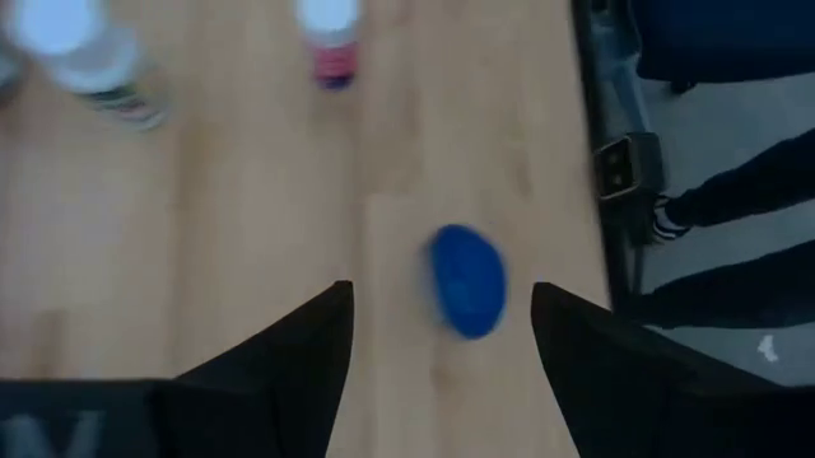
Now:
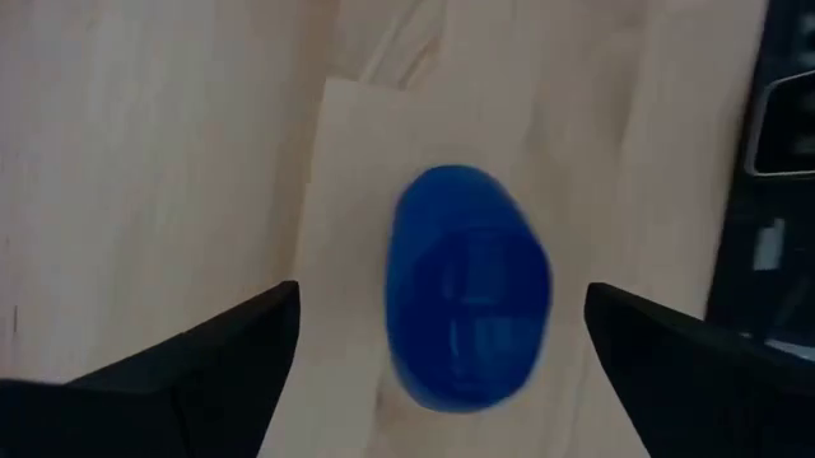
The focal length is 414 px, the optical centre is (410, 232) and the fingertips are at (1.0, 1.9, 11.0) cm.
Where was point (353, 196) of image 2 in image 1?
[397, 257]
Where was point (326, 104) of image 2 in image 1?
[368, 210]
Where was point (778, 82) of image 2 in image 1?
[601, 149]
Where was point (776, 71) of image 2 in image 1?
[598, 140]
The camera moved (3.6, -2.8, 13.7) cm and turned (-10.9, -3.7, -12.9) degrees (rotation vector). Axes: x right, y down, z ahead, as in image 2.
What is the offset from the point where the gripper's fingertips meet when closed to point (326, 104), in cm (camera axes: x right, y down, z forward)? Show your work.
In image 1: (368, 210)
Lens distortion: small
With the camera's turn undone = (368, 210) rotated by (10.9, 3.7, 12.9) degrees = (409, 124)
Shift in x = 409 - 326 = 83 px
Pixels from centre = 409 - 410 = -1 px
Depth = (focal length * move right - pixels from centre * move ahead) / shift = (414 * 3.6 - (-1) * 13.7) / 83 = (1490.4 - (-13.7)) / 83 = 1504.1 / 83 = 18.1 cm
Right of the camera = (x - centre x) * depth / focal length = (326 - 410) * 18.1 / 414 = -3.7 cm
Down from the camera = (y - centre y) * depth / focal length = (104 - 232) * 18.1 / 414 = -5.6 cm
Offset = (right, down, depth) - fingertips = (-3.7, -5.6, 18.1) - (1.0, 1.9, 11.0) = (-4.7, -7.5, 7.1) cm
Would closing now pinch that exact spot? no
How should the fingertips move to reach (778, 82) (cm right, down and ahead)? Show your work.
In image 1: (601, 149)
Lens distortion: small
With the camera's turn undone = (601, 149) rotated by (10.9, 3.7, 12.9) degrees = (669, 112)
Shift in x = 669 - 778 = -109 px
Pixels from centre = 669 - 410 = 259 px
Depth = (focal length * move right - pixels from centre * move ahead) / shift = (414 * 3.6 - 259 * 13.7) / (-109) = (1490.4 - 3548.3) / (-109) = -2057.9 / (-109) = 18.9 cm
Right of the camera ≈ 17.0 cm
Down from the camera ≈ -7.0 cm
Offset = (right, down, depth) - fingertips = (17.0, -7.0, 18.9) - (1.0, 1.9, 11.0) = (16.0, -8.9, 7.9) cm
Would closing now pinch that exact spot? no
